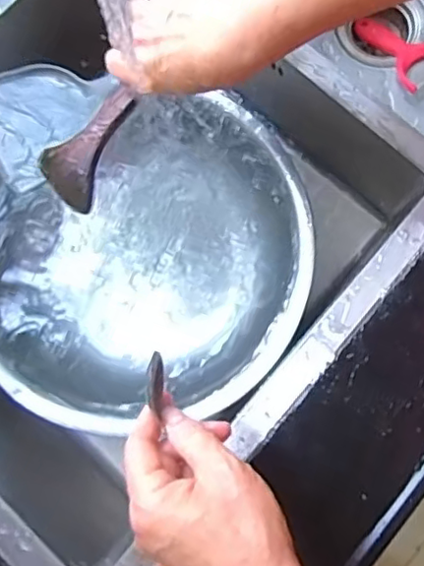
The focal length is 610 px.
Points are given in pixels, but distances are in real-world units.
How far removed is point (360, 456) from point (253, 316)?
168 millimetres

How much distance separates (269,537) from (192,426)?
7.6 cm

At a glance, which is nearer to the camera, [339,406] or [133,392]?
[339,406]

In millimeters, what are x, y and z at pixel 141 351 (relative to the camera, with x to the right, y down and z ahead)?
(-63, 60, 595)

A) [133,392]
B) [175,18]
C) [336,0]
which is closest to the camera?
[336,0]

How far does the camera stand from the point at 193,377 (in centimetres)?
58.9

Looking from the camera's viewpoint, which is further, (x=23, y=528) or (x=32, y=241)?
(x=32, y=241)

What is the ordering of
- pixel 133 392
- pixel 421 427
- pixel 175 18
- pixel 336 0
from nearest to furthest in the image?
pixel 336 0
pixel 175 18
pixel 421 427
pixel 133 392

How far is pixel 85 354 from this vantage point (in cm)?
59.8

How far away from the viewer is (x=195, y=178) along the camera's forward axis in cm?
60.2

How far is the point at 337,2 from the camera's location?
0.333 meters

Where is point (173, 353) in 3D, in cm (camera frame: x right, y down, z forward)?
(-3.3, 6.2, 59.2)

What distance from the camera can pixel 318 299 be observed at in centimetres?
66.5

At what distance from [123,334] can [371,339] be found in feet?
0.785

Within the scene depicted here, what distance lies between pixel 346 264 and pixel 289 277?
0.349 ft

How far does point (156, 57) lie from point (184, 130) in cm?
20.4

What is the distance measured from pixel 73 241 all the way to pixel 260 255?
0.181m

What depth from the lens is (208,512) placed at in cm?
34.6

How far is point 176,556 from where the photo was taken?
355 millimetres

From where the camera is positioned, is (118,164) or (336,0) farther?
(118,164)

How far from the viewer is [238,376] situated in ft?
1.921

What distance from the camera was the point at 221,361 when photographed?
1.925 ft

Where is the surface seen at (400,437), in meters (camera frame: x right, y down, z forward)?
(0.141, 0.112, 0.464)
